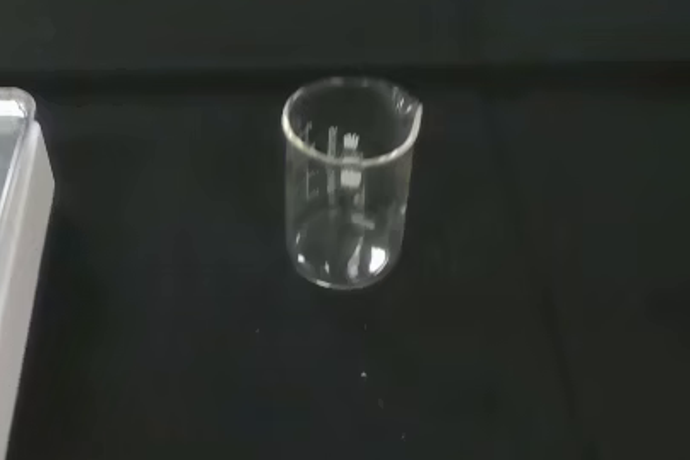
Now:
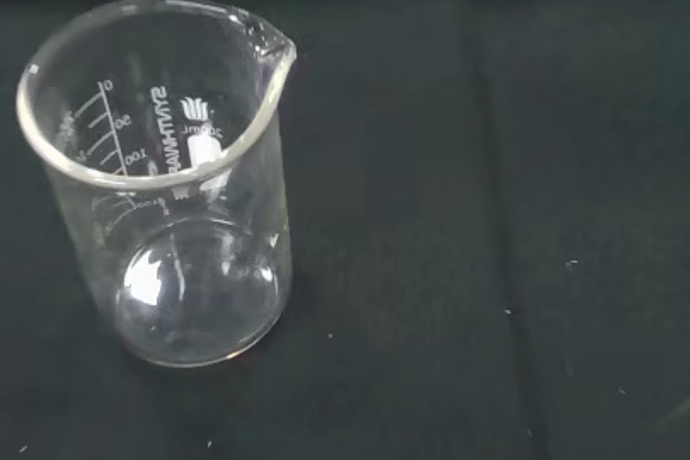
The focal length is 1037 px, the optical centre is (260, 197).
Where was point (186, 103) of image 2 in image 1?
[347, 137]
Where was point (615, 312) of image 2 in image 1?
[582, 258]
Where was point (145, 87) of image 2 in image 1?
[327, 126]
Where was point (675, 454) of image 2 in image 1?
[620, 326]
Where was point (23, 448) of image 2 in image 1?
[257, 329]
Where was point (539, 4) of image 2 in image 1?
[522, 91]
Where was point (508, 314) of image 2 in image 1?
[522, 260]
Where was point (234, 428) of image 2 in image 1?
[375, 318]
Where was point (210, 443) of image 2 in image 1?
[363, 326]
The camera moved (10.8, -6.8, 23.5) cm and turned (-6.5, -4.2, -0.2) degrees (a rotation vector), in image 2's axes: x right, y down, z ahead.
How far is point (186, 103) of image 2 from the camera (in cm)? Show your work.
In image 1: (347, 137)
Lens distortion: small
With the camera's turn undone = (347, 137) rotated by (6.5, 4.2, 0.2) degrees = (426, 17)
Shift in x = 426 - 186 = 240 px
Pixels from centre = 426 - 260 = 166 px
Depth = (focal length * move right - pixels from centre * move ahead) / shift = (1037 * 10.8 - 166 * 23.5) / 240 = (11199.6 - 3901) / 240 = 7298.6 / 240 = 30.4 cm
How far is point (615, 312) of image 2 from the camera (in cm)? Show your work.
In image 1: (582, 258)
Lens distortion: small
With the camera's turn undone = (582, 258) rotated by (6.5, 4.2, 0.2) degrees = (667, 142)
Shift in y = 142 - 312 = -170 px
Pixels from centre = 142 - 197 = -55 px
Depth = (focal length * move down - pixels from centre * move ahead) / shift = (1037 * (-6.8) - (-55) * 23.5) / (-170) = (-7051.6 - (-1292.5)) / (-170) = -5759.1 / (-170) = 33.9 cm
